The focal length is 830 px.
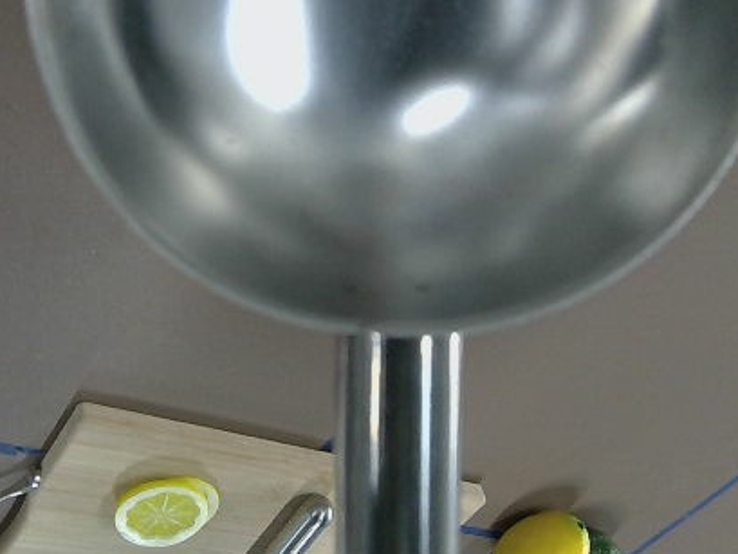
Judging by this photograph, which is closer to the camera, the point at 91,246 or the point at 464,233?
the point at 464,233

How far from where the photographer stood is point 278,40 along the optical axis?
0.133 metres

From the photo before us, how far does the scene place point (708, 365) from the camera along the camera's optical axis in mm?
638

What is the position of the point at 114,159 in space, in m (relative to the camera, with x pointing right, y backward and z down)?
(-0.039, -0.126, -0.018)

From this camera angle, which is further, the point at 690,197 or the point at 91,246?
the point at 91,246

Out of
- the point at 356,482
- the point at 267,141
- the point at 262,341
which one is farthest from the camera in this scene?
the point at 262,341

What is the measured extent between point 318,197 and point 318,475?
47.6 centimetres

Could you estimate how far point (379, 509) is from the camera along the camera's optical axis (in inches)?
4.31

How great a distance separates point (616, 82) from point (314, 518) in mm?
495

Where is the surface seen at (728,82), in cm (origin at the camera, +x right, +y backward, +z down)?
(5.8, -13.7, -3.1)

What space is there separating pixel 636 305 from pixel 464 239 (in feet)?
1.527

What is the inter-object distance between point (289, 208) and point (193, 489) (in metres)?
0.440

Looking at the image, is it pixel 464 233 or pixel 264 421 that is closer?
pixel 464 233

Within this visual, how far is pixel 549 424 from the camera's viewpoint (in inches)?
25.16

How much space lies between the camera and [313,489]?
0.591 meters

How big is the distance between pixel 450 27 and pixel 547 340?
453 mm

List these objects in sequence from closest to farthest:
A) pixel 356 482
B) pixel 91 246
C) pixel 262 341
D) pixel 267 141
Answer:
pixel 356 482, pixel 267 141, pixel 91 246, pixel 262 341

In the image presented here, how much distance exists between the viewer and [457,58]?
5.38 inches

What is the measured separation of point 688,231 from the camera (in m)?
0.527

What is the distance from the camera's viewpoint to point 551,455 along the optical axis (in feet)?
2.199

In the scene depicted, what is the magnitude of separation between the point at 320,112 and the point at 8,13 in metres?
0.250

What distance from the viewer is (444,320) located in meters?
0.115

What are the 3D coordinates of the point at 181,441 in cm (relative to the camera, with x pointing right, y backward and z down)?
(-11.8, -52.1, 10.3)
